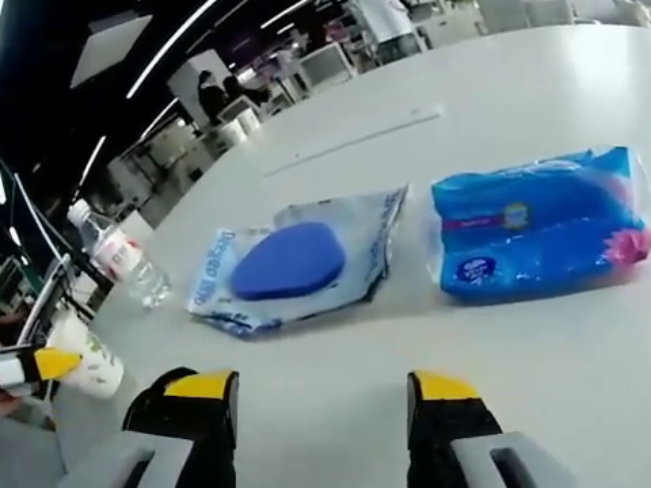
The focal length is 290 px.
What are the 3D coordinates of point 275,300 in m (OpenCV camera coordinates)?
(-0.037, 0.043, 0.212)

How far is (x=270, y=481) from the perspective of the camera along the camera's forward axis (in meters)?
0.110

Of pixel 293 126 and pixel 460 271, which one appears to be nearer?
pixel 460 271

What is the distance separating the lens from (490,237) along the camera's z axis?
0.465ft

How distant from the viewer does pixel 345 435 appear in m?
0.116

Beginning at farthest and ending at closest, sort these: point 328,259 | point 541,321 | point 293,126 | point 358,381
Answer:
point 293,126 > point 328,259 > point 358,381 > point 541,321

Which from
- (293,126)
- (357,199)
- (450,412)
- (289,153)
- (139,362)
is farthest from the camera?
(293,126)

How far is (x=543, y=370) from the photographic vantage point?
0.292 ft

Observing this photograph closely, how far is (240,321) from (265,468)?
0.115m

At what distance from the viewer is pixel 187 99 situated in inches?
166.67

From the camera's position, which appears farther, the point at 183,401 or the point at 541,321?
the point at 541,321

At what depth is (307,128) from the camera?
0.577 m

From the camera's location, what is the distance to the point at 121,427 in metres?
0.189

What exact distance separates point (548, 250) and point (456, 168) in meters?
0.125

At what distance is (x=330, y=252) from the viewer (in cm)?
20.8

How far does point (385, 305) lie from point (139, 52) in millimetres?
4704

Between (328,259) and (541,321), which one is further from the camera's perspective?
(328,259)

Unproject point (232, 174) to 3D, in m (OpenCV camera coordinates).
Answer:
(-0.214, -0.162, 0.624)

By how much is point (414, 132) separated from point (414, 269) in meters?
0.211

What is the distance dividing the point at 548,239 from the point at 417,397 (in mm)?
112

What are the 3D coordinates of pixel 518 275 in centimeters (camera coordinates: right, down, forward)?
(9.7, 1.5, 11.9)

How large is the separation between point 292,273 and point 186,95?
5399mm

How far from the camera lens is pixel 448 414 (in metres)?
0.070
